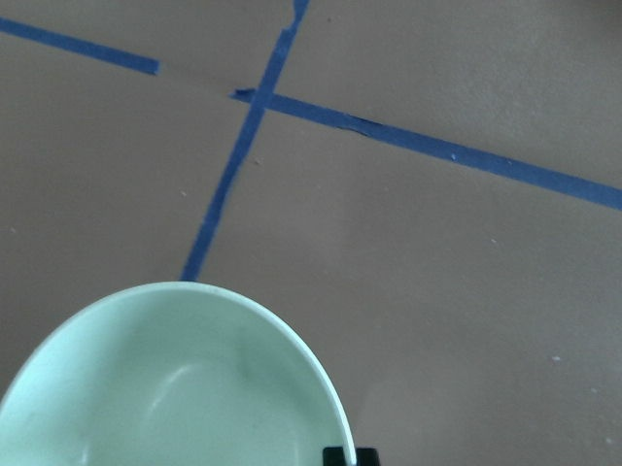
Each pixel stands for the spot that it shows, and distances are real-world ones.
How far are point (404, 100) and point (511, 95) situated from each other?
0.06 metres

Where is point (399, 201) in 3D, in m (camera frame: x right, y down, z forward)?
(0.046, -0.016, 0.236)

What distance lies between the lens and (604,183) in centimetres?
22.0

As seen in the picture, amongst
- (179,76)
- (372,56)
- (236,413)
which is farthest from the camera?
(179,76)

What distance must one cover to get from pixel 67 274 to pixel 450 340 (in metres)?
0.22

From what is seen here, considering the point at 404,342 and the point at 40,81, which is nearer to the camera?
the point at 404,342

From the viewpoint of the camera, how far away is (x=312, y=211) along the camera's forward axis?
0.800 ft

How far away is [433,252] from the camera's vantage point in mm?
228

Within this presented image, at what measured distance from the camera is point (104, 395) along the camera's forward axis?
0.19m

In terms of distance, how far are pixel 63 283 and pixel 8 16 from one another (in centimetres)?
19.8

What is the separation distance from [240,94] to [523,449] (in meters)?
0.23

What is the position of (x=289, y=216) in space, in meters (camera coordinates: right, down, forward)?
(-0.013, -0.008, 0.246)

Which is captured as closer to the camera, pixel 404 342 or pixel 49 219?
pixel 404 342

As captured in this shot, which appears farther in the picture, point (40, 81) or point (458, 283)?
point (40, 81)

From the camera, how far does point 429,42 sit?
251mm

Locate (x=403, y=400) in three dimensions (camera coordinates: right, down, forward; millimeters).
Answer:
(44, 82, 217)

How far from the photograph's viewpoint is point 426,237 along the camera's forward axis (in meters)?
0.23

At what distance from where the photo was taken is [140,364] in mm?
192

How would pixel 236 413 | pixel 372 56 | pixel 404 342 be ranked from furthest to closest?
1. pixel 372 56
2. pixel 404 342
3. pixel 236 413

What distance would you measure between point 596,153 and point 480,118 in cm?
5.8

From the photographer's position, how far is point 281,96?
260mm

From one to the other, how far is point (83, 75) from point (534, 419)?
323 mm

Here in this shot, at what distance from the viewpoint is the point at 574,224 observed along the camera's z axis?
0.22m
